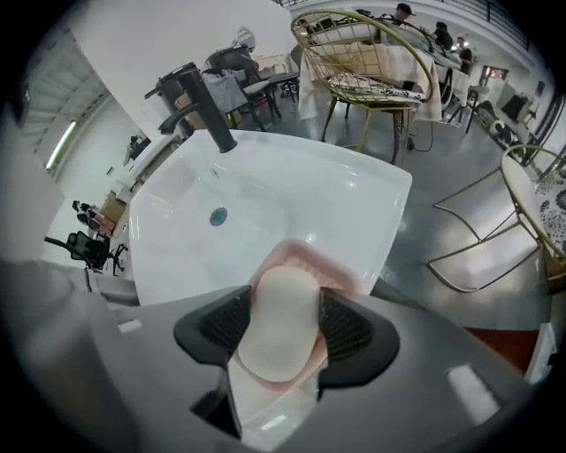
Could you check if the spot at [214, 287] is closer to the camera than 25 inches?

yes

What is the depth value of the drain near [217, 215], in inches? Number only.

13.8

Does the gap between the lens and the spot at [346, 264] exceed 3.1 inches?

yes

